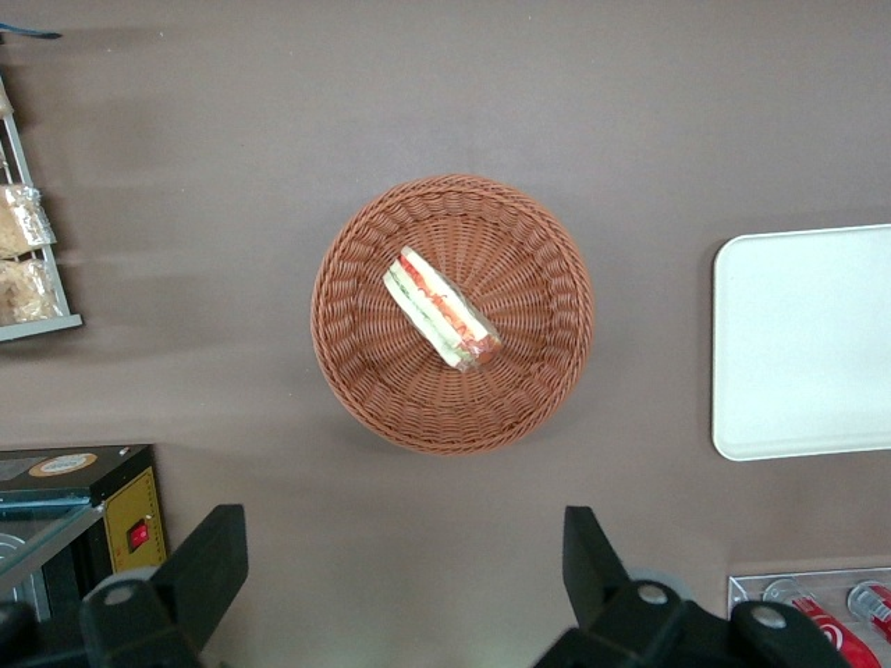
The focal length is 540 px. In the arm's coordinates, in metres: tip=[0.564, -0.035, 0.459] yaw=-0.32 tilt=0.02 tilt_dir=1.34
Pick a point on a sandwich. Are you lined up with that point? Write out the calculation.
Sandwich: pixel (442, 311)
Going straight down, the gripper lands at: (434, 343)
Offset right in the image ≈ 0.006 m
Offset up in the image ≈ 0.028 m
Image right, in the arm's axes = (cos(yaw), sin(yaw)) = (cos(-0.32), sin(-0.32)) = (0.949, -0.315)
Image up, in the arm's axes = (-sin(yaw), cos(yaw)) = (0.315, 0.949)
Move = offset right × image right + offset up × image up = 0.006 × (0.949, -0.315) + 0.028 × (0.315, 0.949) = (0.015, 0.025) m
New position = tip + move = (0.564, -0.035) + (0.015, 0.025) = (0.579, -0.010) m
Length of the move = √(0.015² + 0.025²) = 0.029 m
Lined up (within 0.02 m)? 0.029 ≥ 0.02, so no
